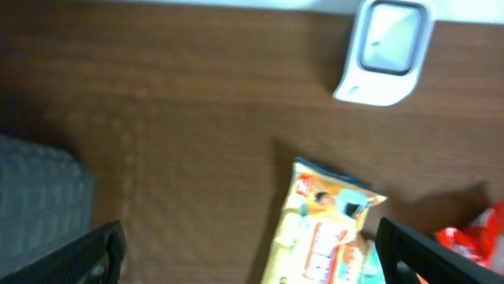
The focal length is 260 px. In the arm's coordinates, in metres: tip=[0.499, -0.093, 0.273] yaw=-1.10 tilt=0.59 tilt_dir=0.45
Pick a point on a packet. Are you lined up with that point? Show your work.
Packet: at (327, 203)
Going straight down, the gripper lands at: (249, 191)
Offset right in the image ≈ 0.100 m
Offset up in the image ≈ -0.013 m
Image right, in the arm's axes = (cos(yaw), sin(yaw)) = (cos(-1.10), sin(-1.10)) = (0.454, -0.891)
Image up, in the arm's axes = (-sin(yaw), cos(yaw)) = (0.891, 0.454)
Move = offset right × image right + offset up × image up = 0.100 × (0.454, -0.891) + (-0.013) × (0.891, 0.454) = (0.034, -0.095) m
Target = tip + move = (0.499, -0.093) + (0.034, -0.095) = (0.533, -0.188) m
Distance to move = √(0.034² + (-0.095)²) = 0.101 m
Lined up (within 0.02 m)? 0.101 ≥ 0.02, so no
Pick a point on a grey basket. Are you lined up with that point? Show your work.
Grey basket: at (46, 181)
Going straight down, the gripper lands at: (249, 191)
Offset right in the image ≈ -0.209 m
Offset up in the image ≈ 0.014 m
Image right, in the arm's axes = (cos(yaw), sin(yaw)) = (cos(-1.10), sin(-1.10)) = (0.454, -0.891)
Image up, in the arm's axes = (-sin(yaw), cos(yaw)) = (0.891, 0.454)
Move = offset right × image right + offset up × image up = -0.209 × (0.454, -0.891) + 0.014 × (0.891, 0.454) = (-0.082, 0.193) m
Target = tip + move = (0.499, -0.093) + (-0.082, 0.193) = (0.417, 0.100) m
Distance to move = √((-0.082)² + 0.193²) = 0.210 m
Lined up (within 0.02 m)? 0.210 ≥ 0.02, so no
